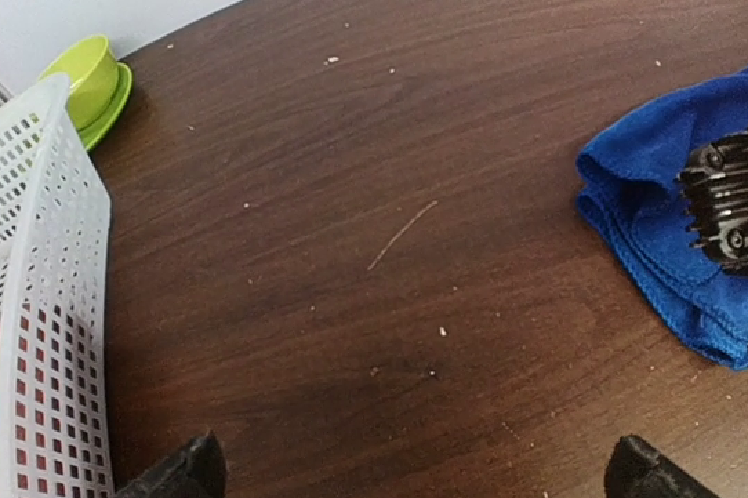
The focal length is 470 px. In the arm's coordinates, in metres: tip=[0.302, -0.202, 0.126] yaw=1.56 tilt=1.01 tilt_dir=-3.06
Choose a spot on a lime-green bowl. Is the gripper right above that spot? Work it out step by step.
Lime-green bowl: pixel (87, 76)
Spot straight below the gripper: (452, 484)
Offset right in the picture ≈ -0.300 m
Offset up in the picture ≈ 0.285 m
Picture right, in the arm's axes = (cos(yaw), sin(yaw)) = (cos(1.56), sin(1.56)) = (0.011, 1.000)
Picture up, in the arm's axes = (-sin(yaw), cos(yaw)) = (-1.000, 0.011)
Move = offset right × picture right + offset up × picture up = -0.300 × (0.011, 1.000) + 0.285 × (-1.000, 0.011) = (-0.288, -0.297) m
New position = tip + move = (0.302, -0.202) + (-0.288, -0.297) = (0.014, -0.499) m
Length of the move = √((-0.288)² + (-0.297)²) = 0.414 m
Lined up (within 0.02 m)? 0.414 ≥ 0.02, so no
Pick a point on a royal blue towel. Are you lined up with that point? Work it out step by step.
Royal blue towel: pixel (727, 317)
Spot straight below the gripper: (452, 484)
Offset right in the picture ≈ 0.137 m
Offset up in the picture ≈ 0.058 m
Picture right, in the arm's axes = (cos(yaw), sin(yaw)) = (cos(1.56), sin(1.56)) = (0.011, 1.000)
Picture up, in the arm's axes = (-sin(yaw), cos(yaw)) = (-1.000, 0.011)
Move = offset right × picture right + offset up × picture up = 0.137 × (0.011, 1.000) + 0.058 × (-1.000, 0.011) = (-0.056, 0.138) m
New position = tip + move = (0.302, -0.202) + (-0.056, 0.138) = (0.246, -0.064) m
Length of the move = √((-0.056)² + 0.138²) = 0.149 m
Lined up (within 0.02 m)? 0.149 ≥ 0.02, so no
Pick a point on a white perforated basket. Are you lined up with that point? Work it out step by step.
White perforated basket: pixel (32, 197)
Spot straight below the gripper: (452, 484)
Offset right in the picture ≈ -0.195 m
Offset up in the picture ≈ 0.104 m
Picture right, in the arm's axes = (cos(yaw), sin(yaw)) = (cos(1.56), sin(1.56)) = (0.011, 1.000)
Picture up, in the arm's axes = (-sin(yaw), cos(yaw)) = (-1.000, 0.011)
Move = offset right × picture right + offset up × picture up = -0.195 × (0.011, 1.000) + 0.104 × (-1.000, 0.011) = (-0.106, -0.194) m
New position = tip + move = (0.302, -0.202) + (-0.106, -0.194) = (0.196, -0.396) m
Length of the move = √((-0.106)² + (-0.194)²) = 0.221 m
Lined up (within 0.02 m)? 0.221 ≥ 0.02, so no
